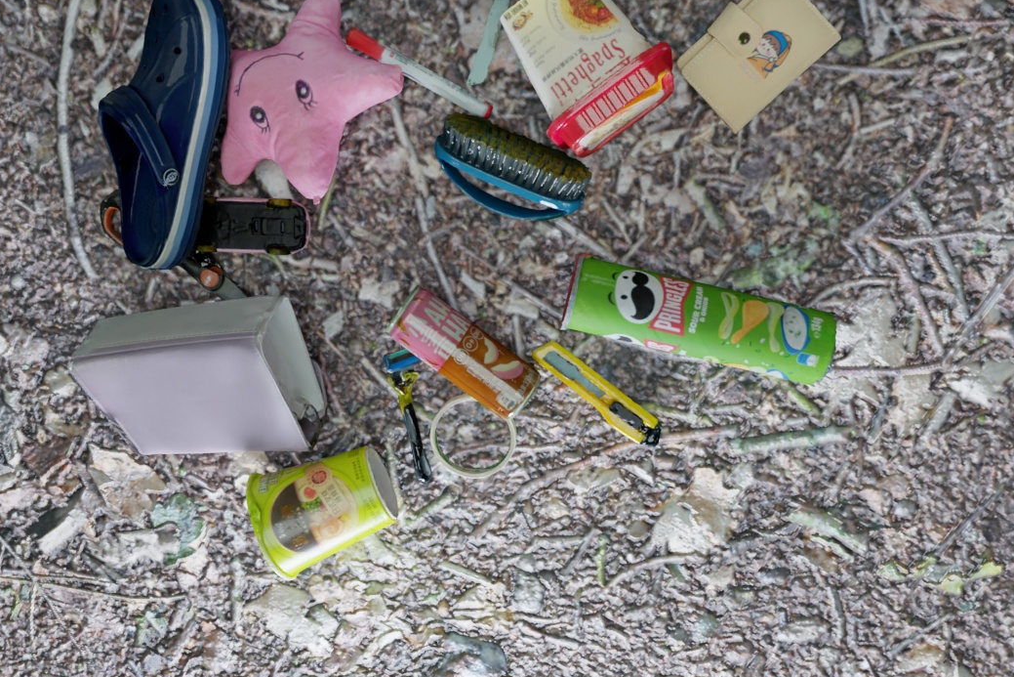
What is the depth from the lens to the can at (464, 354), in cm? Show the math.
Edges: (400, 308), (527, 400)
Actual span across the line of sight: about 14.8 cm
Span in pixels = sqrt((527 - 400)^2 + (400 - 308)^2) = 157 px
Focal length: about 900 px
Distance = focal length * actual span / span in pixels = 900 * 14.8 / 157 = 84.8 cm
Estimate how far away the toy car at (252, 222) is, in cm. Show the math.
Edges: (200, 223), (310, 228)
Actual span across the line of sight: about 10.5 cm
Span in pixels = sqrt((310 - 200)^2 + (228 - 223)^2) = 110 px
Distance = focal length * actual span / span in pixels = 900 * 10.5 / 110 = 85.9 cm
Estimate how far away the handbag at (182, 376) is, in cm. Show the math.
Edges: (70, 371), (320, 366)
Actual span across the line of sight: about 23.9 cm
Span in pixels = sqrt((320 - 70)^2 + (371 - 366)^2) = 250 px
Distance = focal length * actual span / span in pixels = 900 * 23.9 / 250 = 86.0 cm
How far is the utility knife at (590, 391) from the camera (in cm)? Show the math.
Edges: (536, 348), (658, 441)
Actual span across the line of sight: about 14.9 cm
Span in pixels = sqrt((658 - 536)^2 + (441 - 348)^2) = 153 px
Distance = focal length * actual span / span in pixels = 900 * 14.9 / 153 = 87.6 cm
